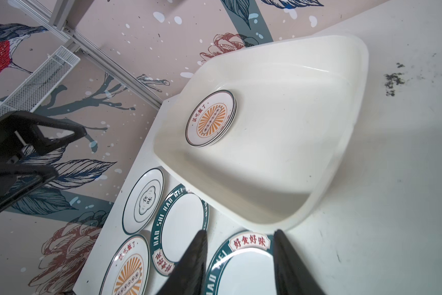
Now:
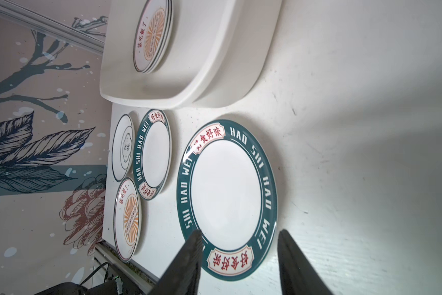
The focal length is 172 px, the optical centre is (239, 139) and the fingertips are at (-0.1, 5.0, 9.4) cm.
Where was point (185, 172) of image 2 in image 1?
[217, 265]
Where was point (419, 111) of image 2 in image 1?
out of view
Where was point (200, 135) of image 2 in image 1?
[243, 236]
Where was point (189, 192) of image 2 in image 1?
[215, 287]
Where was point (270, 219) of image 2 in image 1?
out of view
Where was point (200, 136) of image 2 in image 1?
[243, 237]
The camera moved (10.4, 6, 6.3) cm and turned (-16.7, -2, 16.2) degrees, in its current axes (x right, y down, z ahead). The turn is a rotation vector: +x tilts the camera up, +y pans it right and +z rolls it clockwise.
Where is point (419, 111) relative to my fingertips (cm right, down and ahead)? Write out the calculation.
In image 1: out of view, so can't triangulate
Depth ≈ 11.8 cm
Right of the camera = (x - centre x) · depth / focal length = (419 - 239) · 11.8 / 172 = 12.3 cm
Down from the camera = (y - centre y) · depth / focal length = (111 - 139) · 11.8 / 172 = -1.9 cm
From the fingertips = (right, down, depth) - fingertips = (12.3, -1.9, 11.8) - (-0.1, 5.0, 9.4) = (12.4, -6.9, 2.4) cm
Is that point where the fingertips would close? no
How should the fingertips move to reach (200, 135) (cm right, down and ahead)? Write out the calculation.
In image 1: (243, 236)
Lens distortion: small
Without the rotation = (243, 236) rotated by (16.7, 2, -16.2) degrees = (266, 174)
Disparity in x = 266 - 200 = 66 px
Pixels from centre = 266 - 239 = 27 px
Depth = (focal length · move right - pixels from centre · move ahead) / disparity = (172 · 10.4 - 27 · 6.3) / 66 = (1788.8 - 170.1) / 66 = 1618.7 / 66 = 24.5 cm
Right of the camera = (x - centre x) · depth / focal length = (200 - 239) · 24.5 / 172 = -5.6 cm
Down from the camera = (y - centre y) · depth / focal length = (135 - 139) · 24.5 / 172 = -0.6 cm
From the fingertips = (right, down, depth) - fingertips = (-5.6, -0.6, 24.5) - (-0.1, 5.0, 9.4) = (-5.5, -5.6, 15.1) cm
Is that point where the fingertips would close? no
